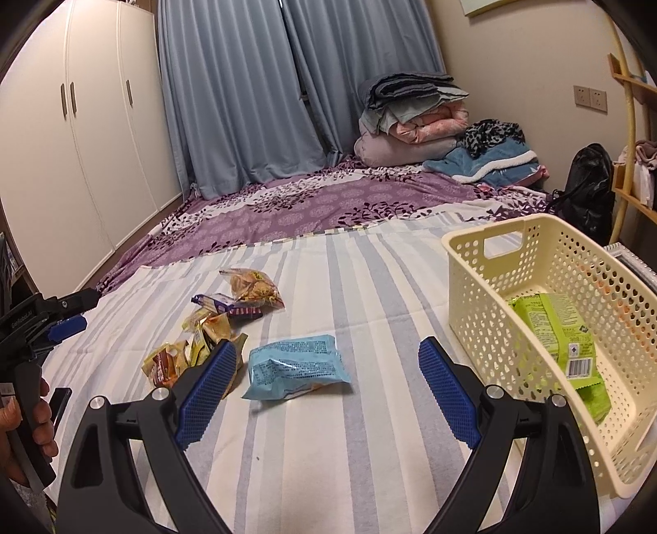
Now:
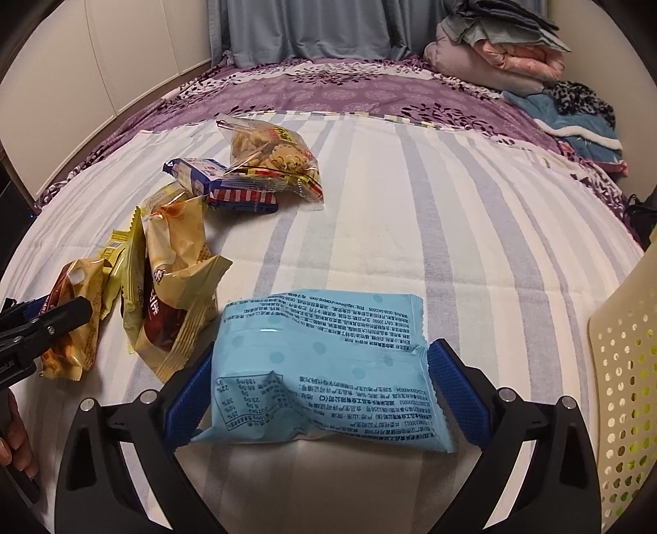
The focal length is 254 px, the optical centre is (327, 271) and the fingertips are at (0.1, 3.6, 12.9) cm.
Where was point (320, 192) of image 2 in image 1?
[281, 303]
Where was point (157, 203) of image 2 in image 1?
[197, 319]
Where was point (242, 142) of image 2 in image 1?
[237, 282]
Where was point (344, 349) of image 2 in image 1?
[294, 354]
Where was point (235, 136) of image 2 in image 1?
[232, 279]
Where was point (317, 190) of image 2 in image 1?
[280, 302]
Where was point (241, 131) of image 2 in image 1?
[234, 276]
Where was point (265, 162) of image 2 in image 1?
[251, 292]
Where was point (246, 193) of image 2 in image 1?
[246, 309]
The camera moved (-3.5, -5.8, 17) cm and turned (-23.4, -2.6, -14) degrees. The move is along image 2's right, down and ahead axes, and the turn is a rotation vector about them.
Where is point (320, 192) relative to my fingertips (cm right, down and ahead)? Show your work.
In image 1: (281, 303)
Lens distortion: small
Corrected for the turn = (281, 303) rotated by (23.4, 2.6, 14) degrees = (298, 187)
Parallax in x = 298 − 320 = -22 px
Pixels from centre = 298 − 327 = -29 px
Depth = (focal length × move right − pixels from centre × move ahead) ÷ parallax = (254 × (-3.5) − (-29) × 17) ÷ (-22) = (-889 − (-493)) ÷ (-22) = -396 ÷ (-22) = 18.0 cm
Right of the camera = (x − centre x) × depth ÷ focal length = (320 − 327) × 18.0 ÷ 254 = -0.5 cm
Down from the camera = (y − centre y) × depth ÷ focal length = (192 − 271) × 18.0 ÷ 254 = -5.6 cm
From the fingertips = (right, down, depth) − fingertips = (-0.5, -5.6, 18.0) − (0.1, 3.6, 12.9) = (-0.6, -9.2, 5.1) cm
Would closing now pinch that exact spot? no
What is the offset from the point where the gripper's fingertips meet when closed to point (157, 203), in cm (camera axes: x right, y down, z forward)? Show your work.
In image 1: (197, 319)
Lens distortion: too large to triangulate
Depth by eye ≈ 16.3 cm
Right of the camera ≈ -13.5 cm
Down from the camera ≈ -5.4 cm
From the fingertips = (right, down, depth) − fingertips = (-13.5, -5.4, 16.3) − (0.1, 3.6, 12.9) = (-13.6, -9.0, 3.4) cm
Would closing now pinch that exact spot? no
